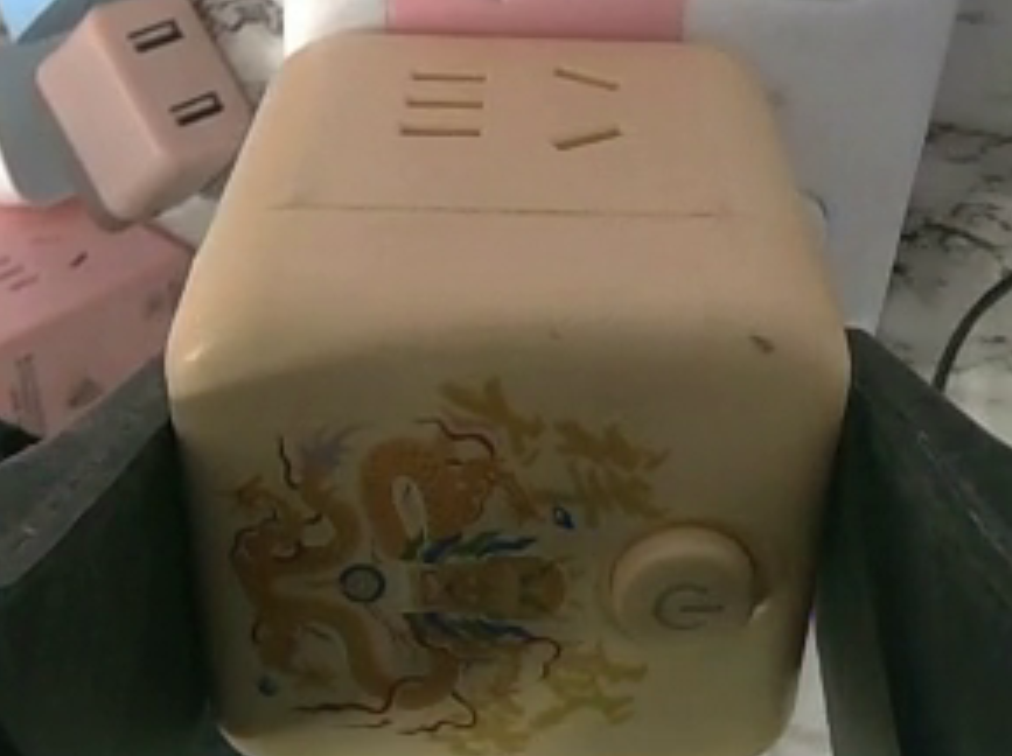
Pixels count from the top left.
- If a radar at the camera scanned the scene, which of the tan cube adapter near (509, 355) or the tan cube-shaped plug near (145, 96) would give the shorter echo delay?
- the tan cube adapter
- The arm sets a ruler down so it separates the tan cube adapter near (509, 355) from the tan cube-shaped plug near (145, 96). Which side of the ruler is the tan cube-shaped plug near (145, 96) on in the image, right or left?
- left
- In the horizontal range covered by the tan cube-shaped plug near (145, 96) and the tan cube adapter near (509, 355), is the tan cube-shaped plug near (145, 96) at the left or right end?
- left
